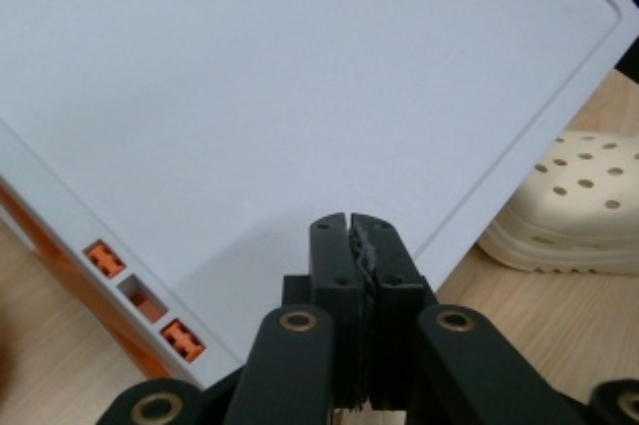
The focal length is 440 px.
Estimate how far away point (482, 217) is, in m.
0.127
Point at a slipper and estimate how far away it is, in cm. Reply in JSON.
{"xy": [621, 209], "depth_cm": 28.6}
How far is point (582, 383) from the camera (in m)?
0.298
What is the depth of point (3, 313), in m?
0.253
